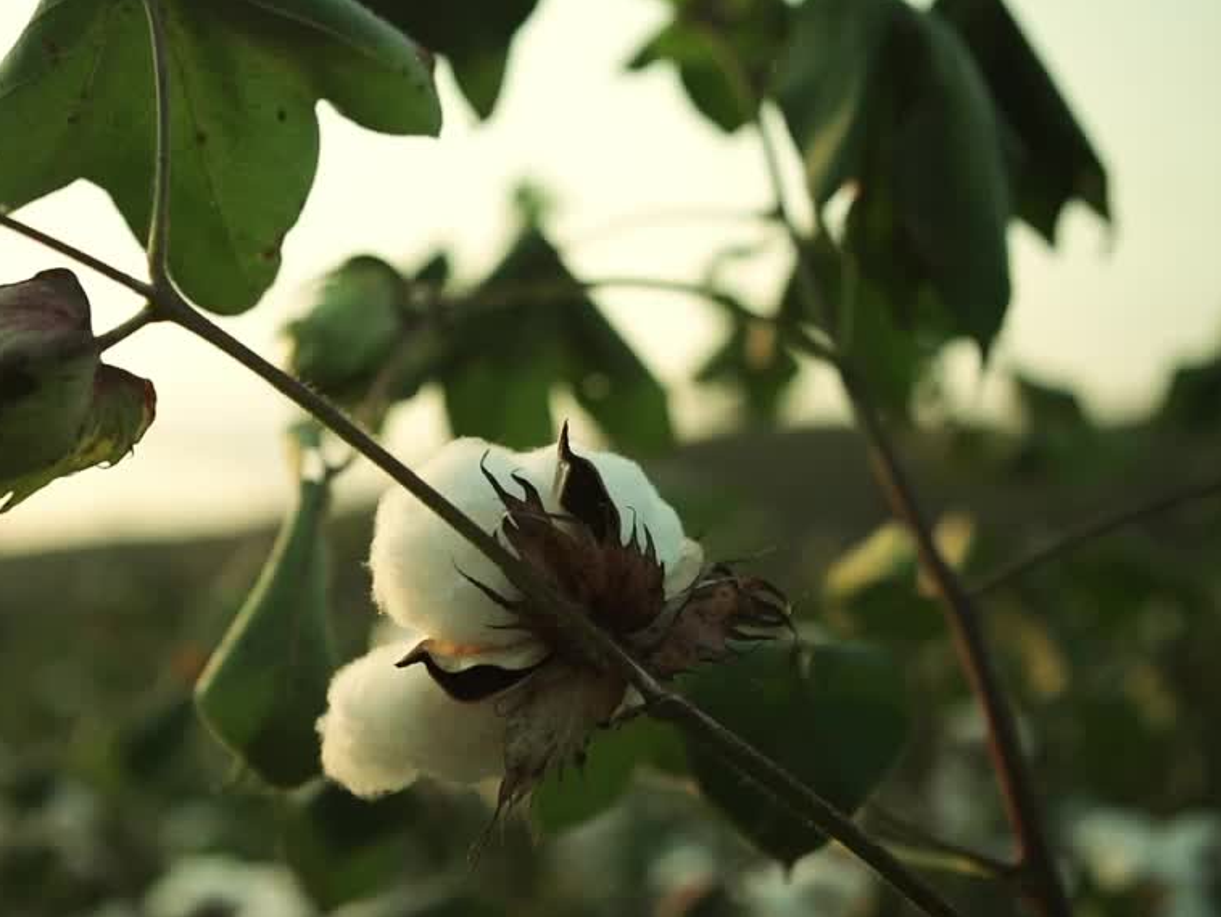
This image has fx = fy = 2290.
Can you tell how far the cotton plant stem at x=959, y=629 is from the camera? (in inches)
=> Roughly 25.4 inches from the viewpoint.
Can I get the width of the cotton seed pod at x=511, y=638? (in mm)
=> 60 millimeters or so.
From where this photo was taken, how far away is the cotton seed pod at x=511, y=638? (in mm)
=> Somewhere near 436 millimeters.
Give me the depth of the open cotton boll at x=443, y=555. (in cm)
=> Roughly 44.4 centimeters from the viewpoint.
